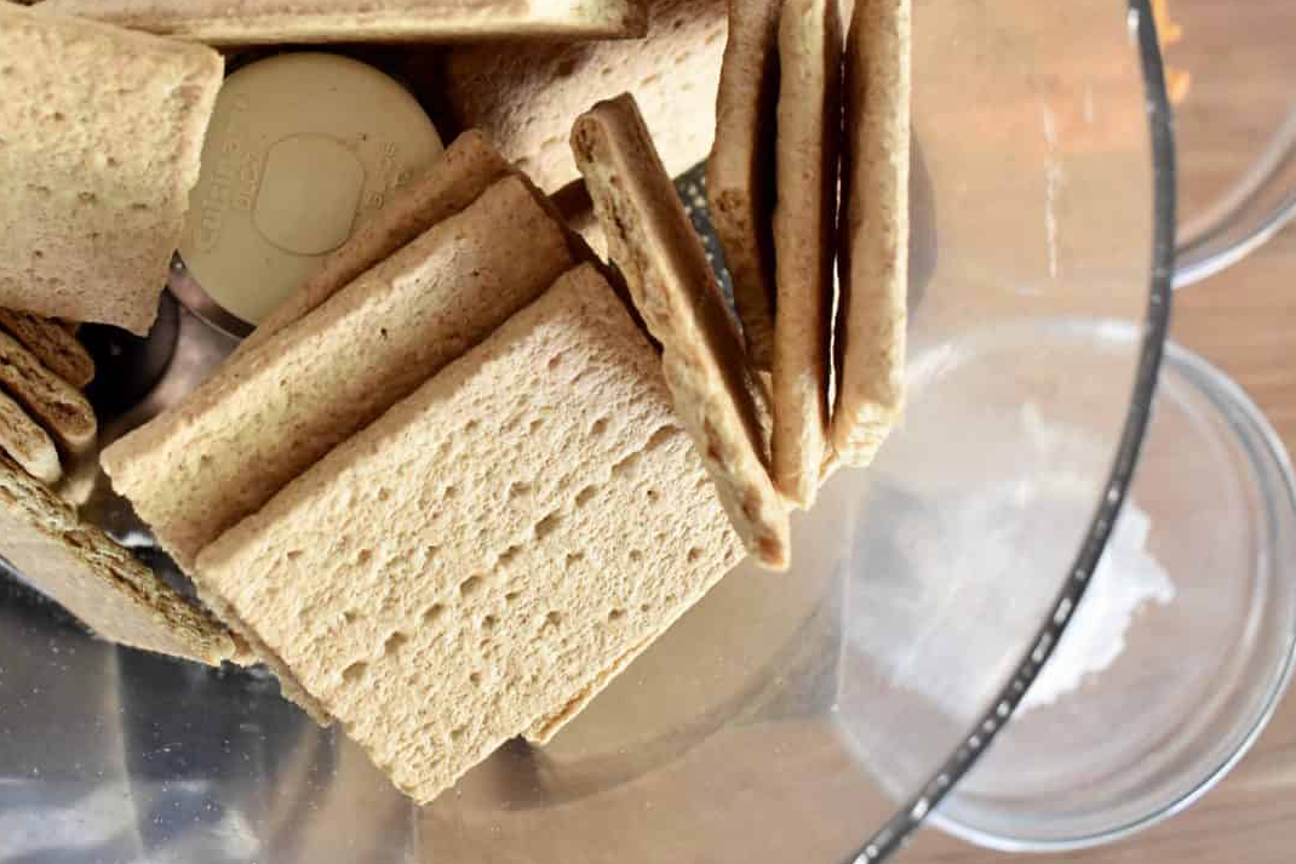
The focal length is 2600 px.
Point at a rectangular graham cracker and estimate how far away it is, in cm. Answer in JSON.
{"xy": [366, 10], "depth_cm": 45.2}
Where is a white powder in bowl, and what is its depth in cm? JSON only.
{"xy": [1105, 610], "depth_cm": 64.8}
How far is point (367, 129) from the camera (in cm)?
52.4
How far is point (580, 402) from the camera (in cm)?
47.8
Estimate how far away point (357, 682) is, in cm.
48.9
